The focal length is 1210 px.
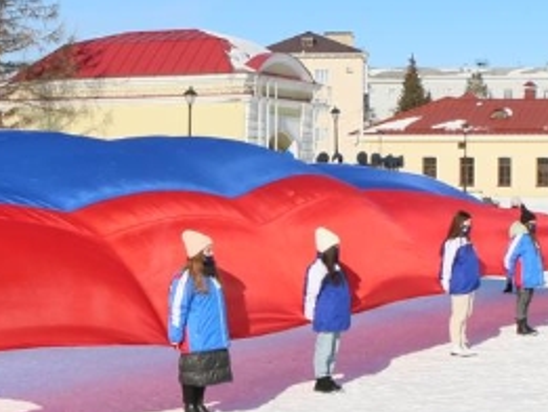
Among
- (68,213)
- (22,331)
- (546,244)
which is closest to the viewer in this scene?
(22,331)

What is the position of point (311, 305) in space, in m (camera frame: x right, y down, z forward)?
(0.39, 1.07, 13.29)

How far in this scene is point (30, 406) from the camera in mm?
12296

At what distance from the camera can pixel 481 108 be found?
7785cm

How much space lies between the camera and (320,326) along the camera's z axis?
13300 mm

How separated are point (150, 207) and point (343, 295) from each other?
2291mm

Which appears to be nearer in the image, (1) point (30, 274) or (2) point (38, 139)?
(1) point (30, 274)

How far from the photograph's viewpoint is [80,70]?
58.9m

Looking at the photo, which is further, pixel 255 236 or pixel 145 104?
pixel 145 104

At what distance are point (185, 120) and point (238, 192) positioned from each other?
4200 cm

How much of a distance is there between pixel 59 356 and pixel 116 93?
42.9 meters

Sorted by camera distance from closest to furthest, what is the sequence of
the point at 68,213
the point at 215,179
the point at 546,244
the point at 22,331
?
1. the point at 22,331
2. the point at 68,213
3. the point at 215,179
4. the point at 546,244

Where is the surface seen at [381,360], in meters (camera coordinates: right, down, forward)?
(1.33, 1.95, 15.80)

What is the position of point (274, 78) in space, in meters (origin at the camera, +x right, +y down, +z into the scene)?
(-0.01, -6.09, 58.56)

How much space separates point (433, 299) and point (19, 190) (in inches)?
441

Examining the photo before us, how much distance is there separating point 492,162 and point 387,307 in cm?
5545

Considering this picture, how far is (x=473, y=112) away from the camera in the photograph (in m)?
77.7

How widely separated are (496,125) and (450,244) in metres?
60.8

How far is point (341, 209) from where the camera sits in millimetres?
15851

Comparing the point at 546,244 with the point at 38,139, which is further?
the point at 546,244

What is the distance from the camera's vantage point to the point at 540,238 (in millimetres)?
19775

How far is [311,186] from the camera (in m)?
16.1

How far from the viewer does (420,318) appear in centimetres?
1984
